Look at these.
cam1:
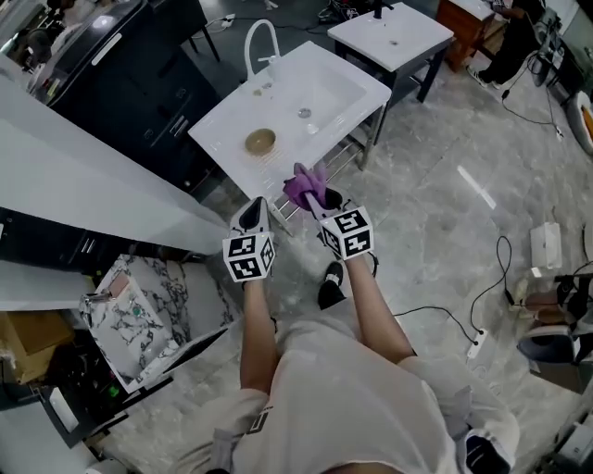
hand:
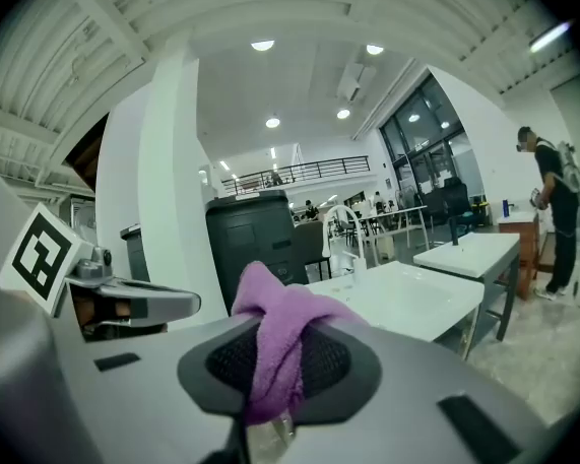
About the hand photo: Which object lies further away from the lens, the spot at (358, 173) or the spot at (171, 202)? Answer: Measured from the camera, the farther of the spot at (358, 173) and the spot at (171, 202) is the spot at (358, 173).
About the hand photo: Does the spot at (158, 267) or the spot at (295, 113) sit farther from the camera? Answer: Comparing the spot at (295, 113) and the spot at (158, 267), the more distant object is the spot at (295, 113).
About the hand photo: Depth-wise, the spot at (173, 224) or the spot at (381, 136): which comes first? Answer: From the camera's viewpoint, the closer of the spot at (173, 224) and the spot at (381, 136) is the spot at (173, 224).
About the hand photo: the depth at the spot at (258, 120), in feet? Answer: As far as I can tell, the spot at (258, 120) is 16.2 ft from the camera.
